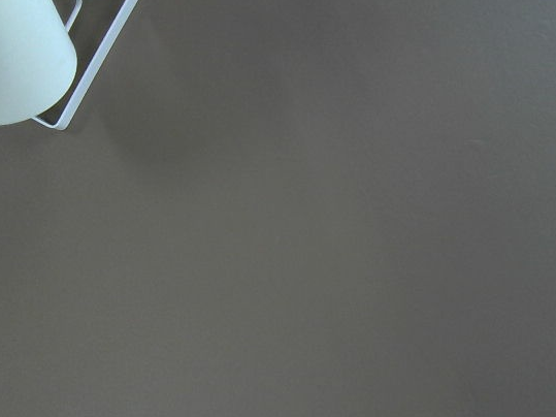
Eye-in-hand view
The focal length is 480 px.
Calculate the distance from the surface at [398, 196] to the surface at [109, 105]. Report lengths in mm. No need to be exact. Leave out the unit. 213
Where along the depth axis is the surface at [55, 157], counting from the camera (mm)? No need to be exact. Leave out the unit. 335
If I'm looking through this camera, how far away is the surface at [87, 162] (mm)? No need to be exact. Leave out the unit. 336
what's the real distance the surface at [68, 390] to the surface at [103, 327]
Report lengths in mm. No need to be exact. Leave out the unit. 50
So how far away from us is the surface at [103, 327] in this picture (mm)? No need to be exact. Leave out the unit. 339
